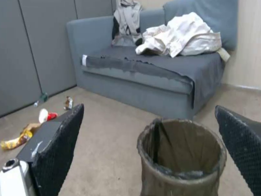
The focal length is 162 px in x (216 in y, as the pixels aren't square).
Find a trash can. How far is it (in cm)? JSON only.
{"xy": [182, 168], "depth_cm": 63.1}
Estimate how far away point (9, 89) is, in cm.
150.7
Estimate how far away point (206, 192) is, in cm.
39.3
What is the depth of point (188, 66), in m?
1.02
